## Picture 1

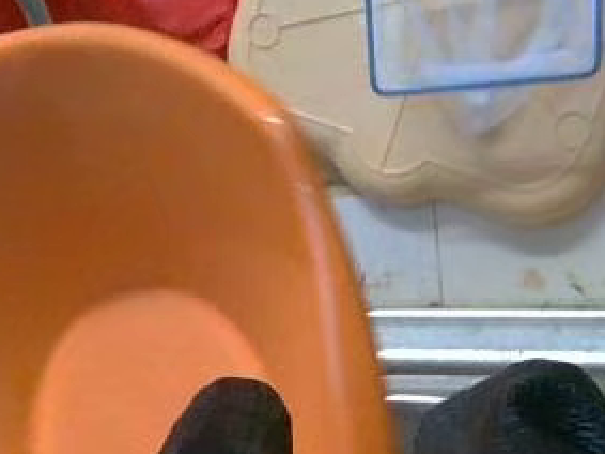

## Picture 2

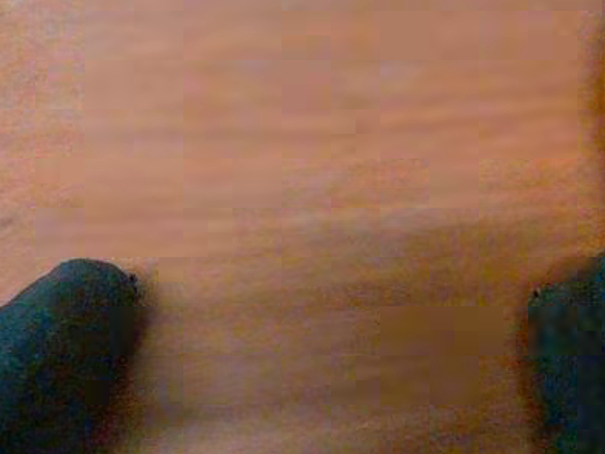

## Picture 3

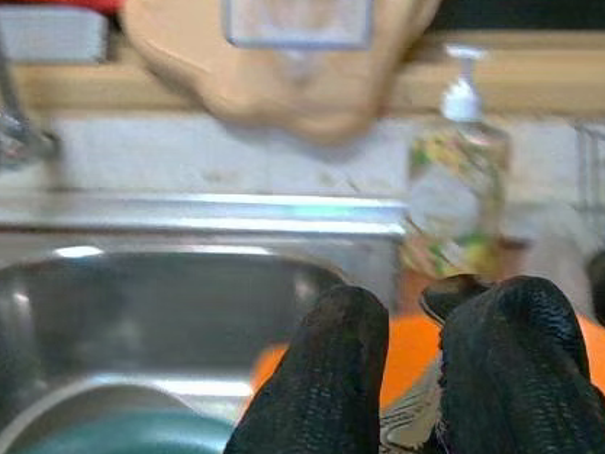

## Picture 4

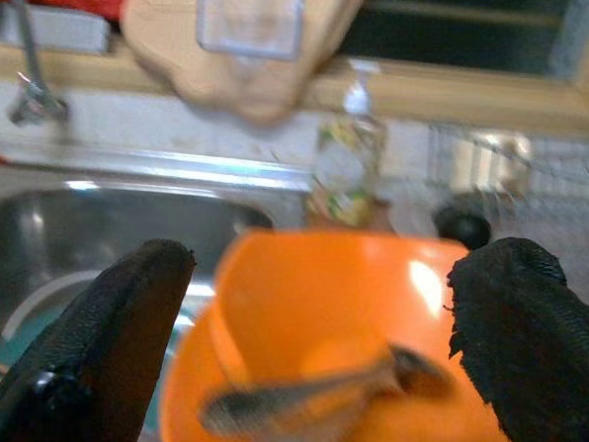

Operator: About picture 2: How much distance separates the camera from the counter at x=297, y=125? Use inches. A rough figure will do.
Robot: I'd estimate 5 inches.
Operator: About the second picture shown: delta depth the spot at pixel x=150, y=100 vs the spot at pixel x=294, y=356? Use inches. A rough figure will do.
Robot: About 1 inch further away.
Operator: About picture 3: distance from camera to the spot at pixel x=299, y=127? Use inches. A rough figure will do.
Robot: Estimated at 23 inches.
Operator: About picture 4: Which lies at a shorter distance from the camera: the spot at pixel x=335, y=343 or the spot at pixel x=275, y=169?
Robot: It looks like the spot at pixel x=335, y=343 is nearer.
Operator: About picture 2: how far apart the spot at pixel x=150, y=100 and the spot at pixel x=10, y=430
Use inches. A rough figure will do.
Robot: Around 3 inches.
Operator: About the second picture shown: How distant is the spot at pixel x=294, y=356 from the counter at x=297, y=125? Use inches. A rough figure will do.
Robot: 2 inches
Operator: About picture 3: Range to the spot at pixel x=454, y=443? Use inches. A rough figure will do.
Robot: 3 inches.
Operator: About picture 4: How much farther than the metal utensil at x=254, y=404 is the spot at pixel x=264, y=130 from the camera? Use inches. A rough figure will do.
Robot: The gap is 17 inches.
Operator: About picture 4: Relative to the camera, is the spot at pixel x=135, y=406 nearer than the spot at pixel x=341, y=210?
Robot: yep
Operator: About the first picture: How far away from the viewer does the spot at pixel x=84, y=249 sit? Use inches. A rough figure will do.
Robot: Estimated at 9 inches.
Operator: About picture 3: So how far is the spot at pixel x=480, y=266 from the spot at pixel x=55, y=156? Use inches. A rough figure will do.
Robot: Roughly 18 inches.
